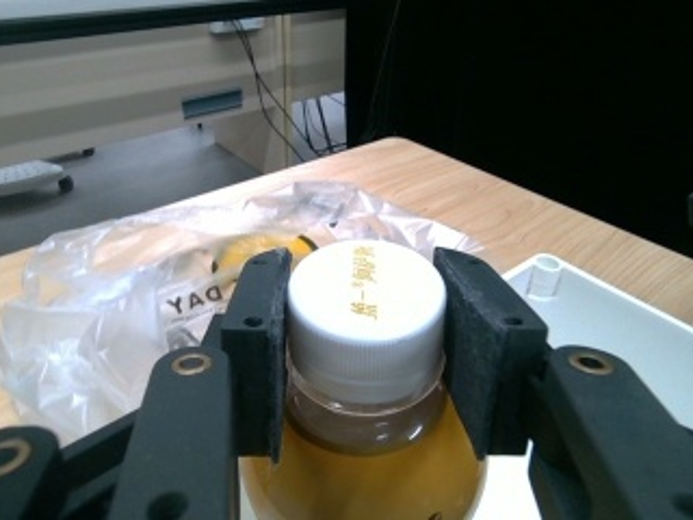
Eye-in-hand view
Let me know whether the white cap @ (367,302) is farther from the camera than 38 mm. yes
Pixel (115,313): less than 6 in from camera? no
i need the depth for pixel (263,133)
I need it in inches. approximately 71.3 in
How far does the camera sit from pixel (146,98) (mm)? approximately 1359 mm
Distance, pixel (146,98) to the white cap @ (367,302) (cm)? approximately 148.9 cm
